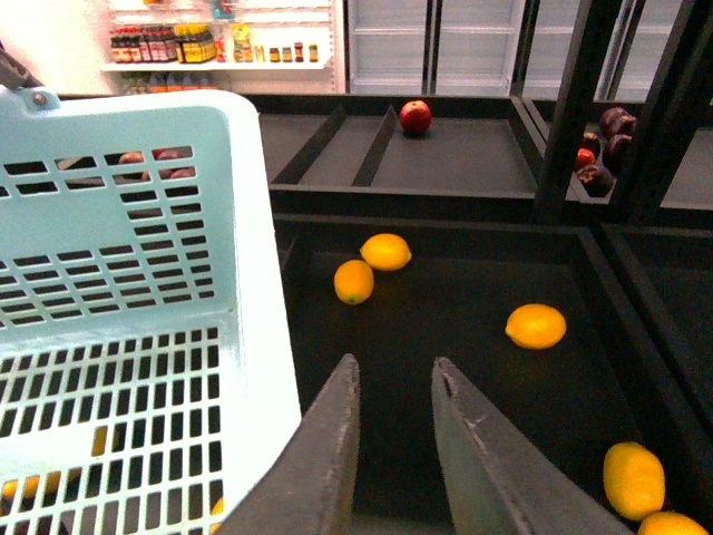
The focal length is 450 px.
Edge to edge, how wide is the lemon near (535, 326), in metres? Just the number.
0.088
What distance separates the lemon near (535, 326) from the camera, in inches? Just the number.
25.5
